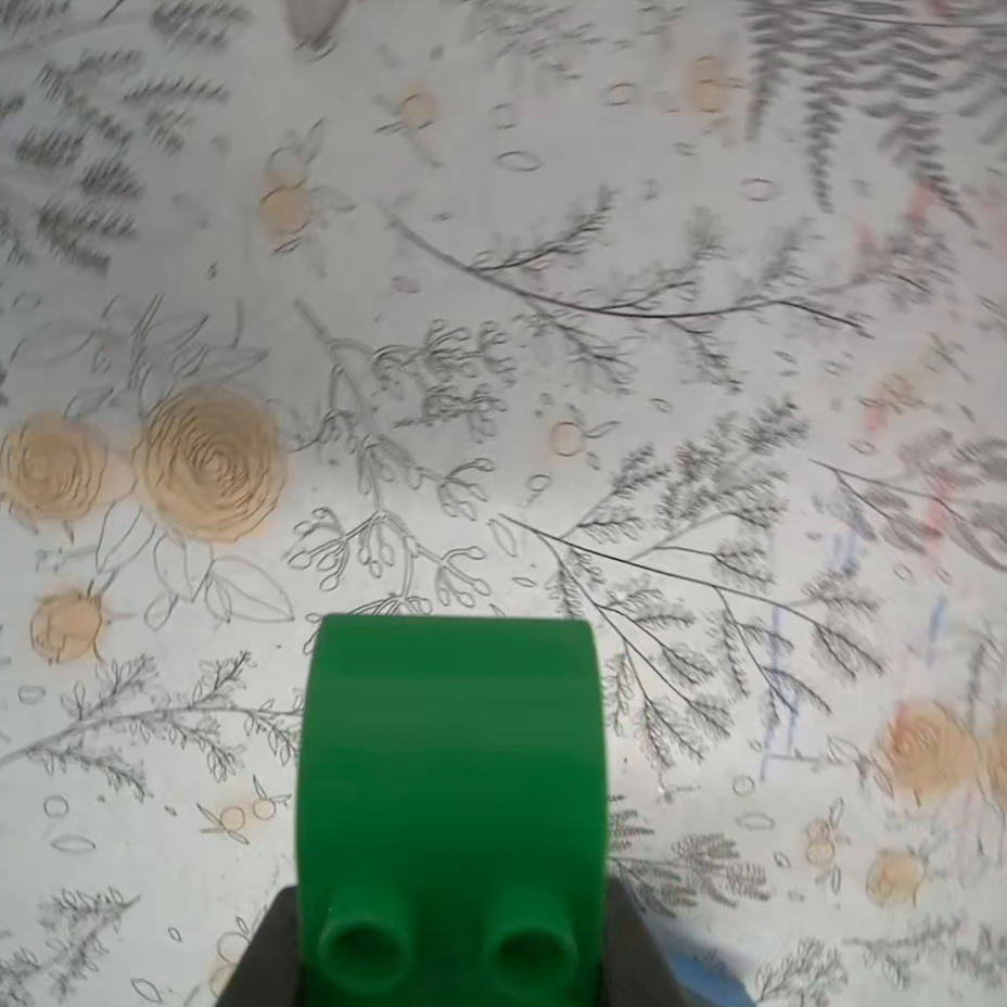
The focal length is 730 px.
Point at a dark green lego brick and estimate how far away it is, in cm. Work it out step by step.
Location: (450, 789)
Edges: (298, 867), (603, 873)
Span in pixels = √((603 - 298)² + (873 - 867)²) = 305 px
Actual span ≈ 3.0 cm
Distance from the camera = focal length · actual span / span in pixels = 730 · 3.0 / 305 = 7.2 cm
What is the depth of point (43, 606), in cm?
19.6
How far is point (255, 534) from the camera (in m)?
0.198
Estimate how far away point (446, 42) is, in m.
0.190
